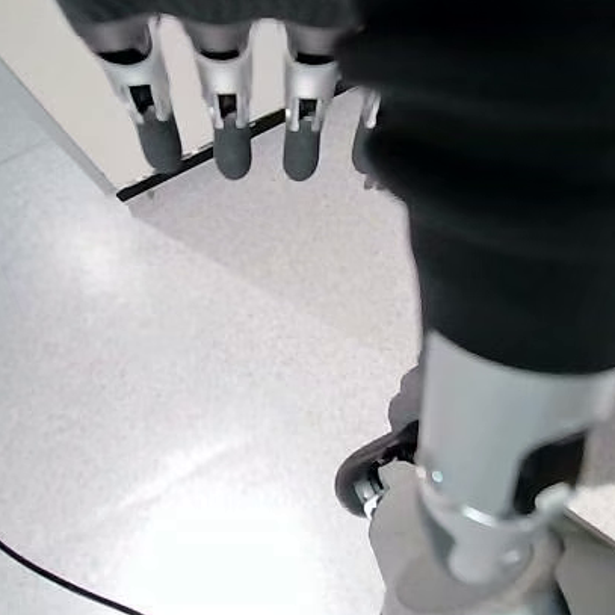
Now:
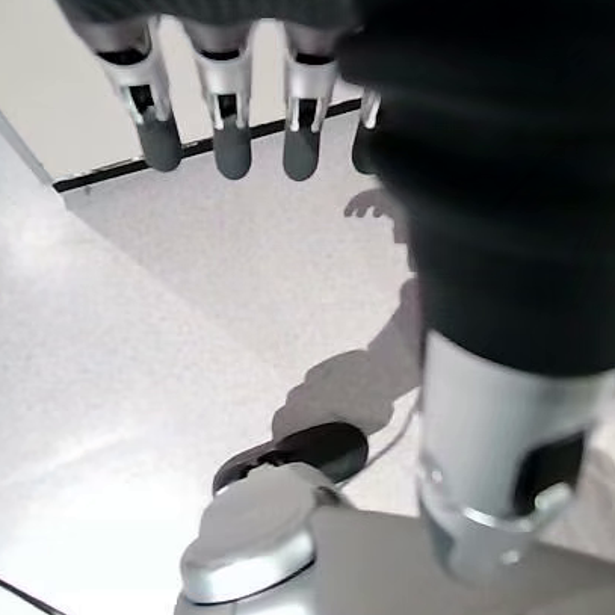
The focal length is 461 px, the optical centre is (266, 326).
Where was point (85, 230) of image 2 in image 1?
[156, 236]
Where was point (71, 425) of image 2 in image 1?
[176, 439]
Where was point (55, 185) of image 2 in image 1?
[118, 194]
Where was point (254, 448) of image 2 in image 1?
[373, 441]
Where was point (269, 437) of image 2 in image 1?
[388, 428]
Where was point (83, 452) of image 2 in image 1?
[193, 466]
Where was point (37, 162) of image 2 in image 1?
[99, 172]
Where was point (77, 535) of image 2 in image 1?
[202, 553]
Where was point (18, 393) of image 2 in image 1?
[118, 413]
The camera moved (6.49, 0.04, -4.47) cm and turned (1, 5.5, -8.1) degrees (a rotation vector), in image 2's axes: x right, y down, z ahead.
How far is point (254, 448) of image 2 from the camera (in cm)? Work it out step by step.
Match in image 1: (373, 441)
Lens distortion: small
Without the rotation = (373, 441) rotated by (-1, -5.5, 8.1) degrees = (310, 458)
Shift in x = 310 - 254 = 56 px
Pixels from centre = 310 - 266 = 44 px
Depth = (focal length * move right - pixels from centre * move ahead) / shift = (461 * 6.49 - 44 * (-4.47)) / 56 = (2991.89 - (-196.68)) / 56 = 3188.57 / 56 = 56.9 cm
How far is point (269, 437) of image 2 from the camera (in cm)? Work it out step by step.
Match in image 1: (388, 428)
Lens distortion: small
Without the rotation = (388, 428) rotated by (-1, -5.5, 8.1) degrees = (326, 447)
Shift in x = 326 - 269 = 57 px
Pixels from centre = 326 - 266 = 60 px
Depth = (focal length * move right - pixels from centre * move ahead) / shift = (461 * 6.49 - 60 * (-4.47)) / 57 = (2991.89 - (-268.2)) / 57 = 3260.09 / 57 = 57.2 cm
